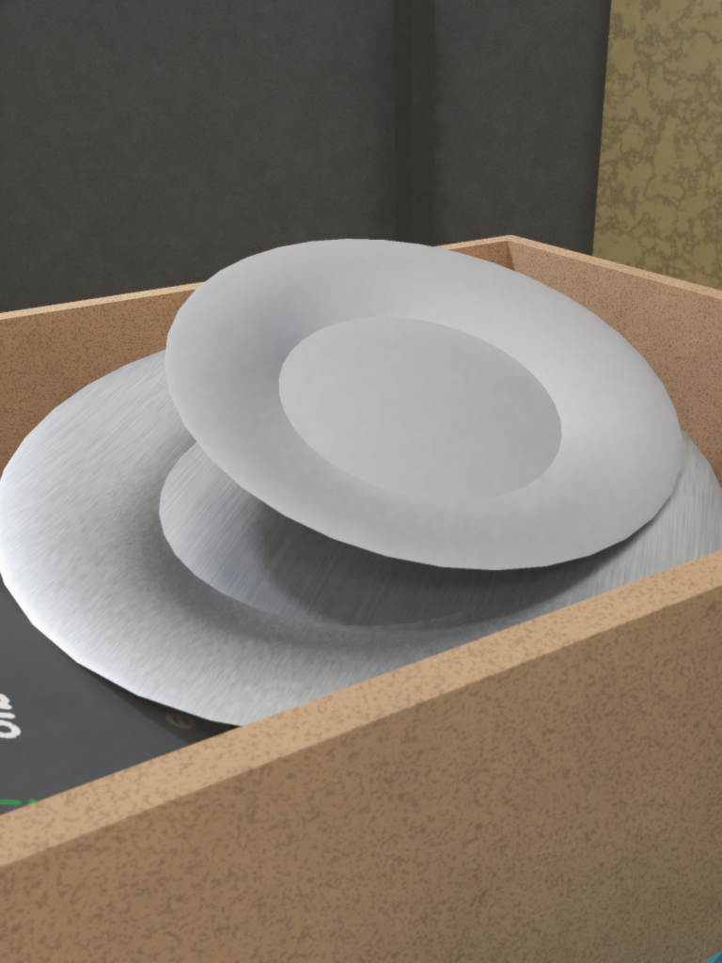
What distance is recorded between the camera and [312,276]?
0.377 m

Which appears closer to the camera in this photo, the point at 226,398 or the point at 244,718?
the point at 244,718

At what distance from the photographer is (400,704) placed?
6.42 inches

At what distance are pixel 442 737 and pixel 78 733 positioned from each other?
90mm

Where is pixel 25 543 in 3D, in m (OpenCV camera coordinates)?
(-0.099, 0.018, 0.285)

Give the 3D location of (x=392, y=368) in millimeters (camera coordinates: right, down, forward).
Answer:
(12, -42, 355)

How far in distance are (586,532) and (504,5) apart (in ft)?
8.649

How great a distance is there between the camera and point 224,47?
2.647 metres

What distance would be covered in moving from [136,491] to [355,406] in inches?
3.13

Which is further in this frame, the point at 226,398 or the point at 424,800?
the point at 226,398

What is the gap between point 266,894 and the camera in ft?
0.532

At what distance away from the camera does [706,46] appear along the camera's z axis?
237.3 cm

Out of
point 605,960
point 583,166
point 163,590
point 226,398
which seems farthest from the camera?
point 583,166

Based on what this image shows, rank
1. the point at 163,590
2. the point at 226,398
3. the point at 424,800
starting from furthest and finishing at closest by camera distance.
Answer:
the point at 226,398, the point at 163,590, the point at 424,800

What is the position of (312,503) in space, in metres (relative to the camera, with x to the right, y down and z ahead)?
(-0.014, 0.006, 0.282)

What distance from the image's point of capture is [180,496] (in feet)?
1.059

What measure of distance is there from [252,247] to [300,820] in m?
2.840

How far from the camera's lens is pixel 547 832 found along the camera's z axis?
0.196m

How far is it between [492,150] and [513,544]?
8.692 feet

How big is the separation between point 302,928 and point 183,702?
0.075m

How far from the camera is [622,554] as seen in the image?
289mm

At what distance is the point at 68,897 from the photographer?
0.465ft
